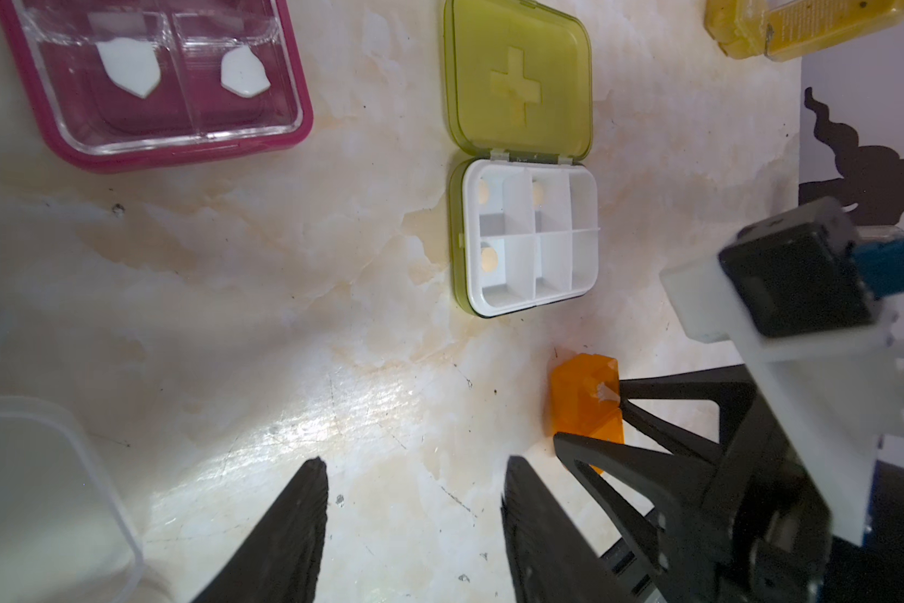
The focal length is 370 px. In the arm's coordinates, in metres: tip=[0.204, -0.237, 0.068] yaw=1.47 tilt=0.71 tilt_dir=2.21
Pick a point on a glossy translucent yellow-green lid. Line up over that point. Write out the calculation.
Glossy translucent yellow-green lid: at (517, 57)
Where the gripper would land: (332, 414)
Offset right in the image: about 0.096 m
Offset up in the image: about 0.152 m
Image right, in the arm's axes = (cos(yaw), sin(yaw)) = (cos(1.47), sin(1.47)) = (0.101, 0.995)
Image up, in the arm's axes = (-sin(yaw), cos(yaw)) = (-0.995, 0.101)
Move = offset right * image right + offset up * image up = 0.096 * (0.101, 0.995) + 0.152 * (-0.995, 0.101) = (-0.142, 0.111) m
New position = tip + move = (0.204, -0.237) + (-0.142, 0.111) = (0.062, -0.126) m
Distance to move = sqrt((-0.142)^2 + 0.111^2) = 0.180 m
Lined up before the move (within 0.02 m)? 0.180 >= 0.02, so no
